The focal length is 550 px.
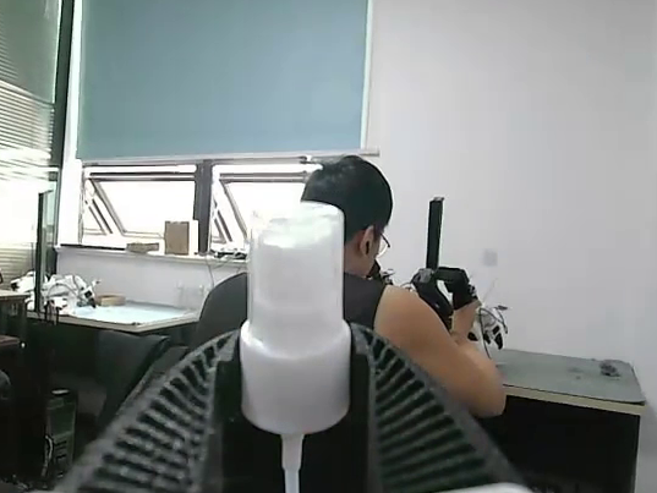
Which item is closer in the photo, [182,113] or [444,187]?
[444,187]

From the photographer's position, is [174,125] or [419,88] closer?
[419,88]

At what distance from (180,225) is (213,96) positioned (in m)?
0.649

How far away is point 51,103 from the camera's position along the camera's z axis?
9.766 feet

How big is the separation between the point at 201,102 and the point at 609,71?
1719 mm

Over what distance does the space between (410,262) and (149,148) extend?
1.468 m

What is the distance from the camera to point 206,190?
2642mm

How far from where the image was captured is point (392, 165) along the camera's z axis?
2147mm

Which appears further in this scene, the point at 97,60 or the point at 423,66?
the point at 97,60

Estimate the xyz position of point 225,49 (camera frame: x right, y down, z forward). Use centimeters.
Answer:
(-47.4, -90.9, 256.1)

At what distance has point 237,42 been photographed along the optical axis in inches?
99.73

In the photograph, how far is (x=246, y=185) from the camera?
2.564 meters

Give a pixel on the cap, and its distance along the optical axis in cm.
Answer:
(296,323), 11.3 cm

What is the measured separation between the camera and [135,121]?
2801 millimetres

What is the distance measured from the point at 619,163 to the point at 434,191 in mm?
605

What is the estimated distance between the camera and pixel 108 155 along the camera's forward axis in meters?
2.876

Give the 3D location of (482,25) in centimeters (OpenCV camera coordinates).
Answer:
(55.2, -79.4, 200.2)

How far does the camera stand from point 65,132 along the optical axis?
3023mm
